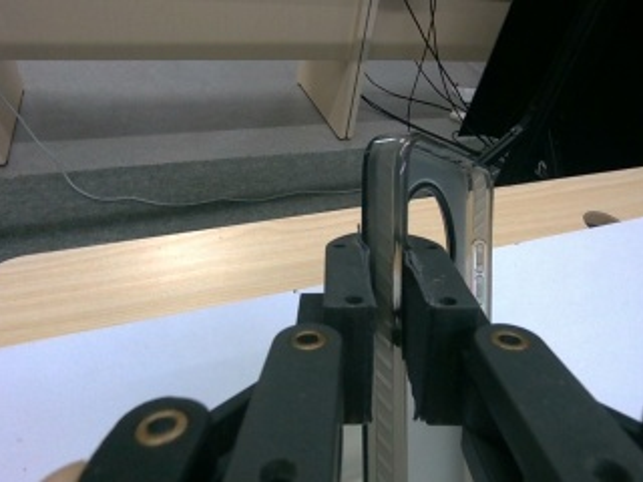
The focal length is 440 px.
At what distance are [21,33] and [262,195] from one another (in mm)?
797

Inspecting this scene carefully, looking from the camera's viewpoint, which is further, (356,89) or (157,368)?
(356,89)

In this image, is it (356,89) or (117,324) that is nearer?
(117,324)

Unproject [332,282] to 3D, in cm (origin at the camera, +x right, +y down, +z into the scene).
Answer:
(0.2, 0.8, 8.8)

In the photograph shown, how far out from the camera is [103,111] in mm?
1752

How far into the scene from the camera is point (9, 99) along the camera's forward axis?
5.234 ft

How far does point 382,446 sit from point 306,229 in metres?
0.30

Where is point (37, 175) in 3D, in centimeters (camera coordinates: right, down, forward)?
(-90.0, -20.7, 142.4)

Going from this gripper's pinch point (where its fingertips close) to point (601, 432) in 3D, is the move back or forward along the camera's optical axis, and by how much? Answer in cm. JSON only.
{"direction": "back", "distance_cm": 6.4}

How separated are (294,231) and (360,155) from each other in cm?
138.4

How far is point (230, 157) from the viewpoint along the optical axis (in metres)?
1.61

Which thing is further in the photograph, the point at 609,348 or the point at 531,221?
the point at 531,221

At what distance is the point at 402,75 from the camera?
2.32 metres

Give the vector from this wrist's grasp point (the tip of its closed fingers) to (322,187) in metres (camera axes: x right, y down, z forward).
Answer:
(-0.010, -0.195, 1.426)

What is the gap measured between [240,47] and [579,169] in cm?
116.5

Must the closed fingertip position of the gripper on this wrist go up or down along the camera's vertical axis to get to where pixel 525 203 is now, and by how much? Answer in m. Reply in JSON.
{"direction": "up", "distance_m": 0.048}

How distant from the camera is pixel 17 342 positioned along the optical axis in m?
0.28

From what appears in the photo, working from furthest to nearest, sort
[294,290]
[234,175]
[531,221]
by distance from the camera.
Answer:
[234,175] > [531,221] > [294,290]

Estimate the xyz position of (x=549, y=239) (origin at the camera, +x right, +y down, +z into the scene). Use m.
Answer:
(0.208, -0.001, 0.385)

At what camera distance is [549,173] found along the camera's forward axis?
1.42 meters

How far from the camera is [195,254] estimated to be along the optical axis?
1.163 ft

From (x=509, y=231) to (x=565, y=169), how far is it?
1154mm

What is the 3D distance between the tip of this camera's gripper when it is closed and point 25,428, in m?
0.21

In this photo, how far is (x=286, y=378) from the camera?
6.3 centimetres

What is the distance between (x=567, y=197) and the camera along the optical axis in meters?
0.48

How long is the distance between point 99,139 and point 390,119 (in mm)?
1176

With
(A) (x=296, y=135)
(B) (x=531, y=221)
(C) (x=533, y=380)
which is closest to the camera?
(C) (x=533, y=380)
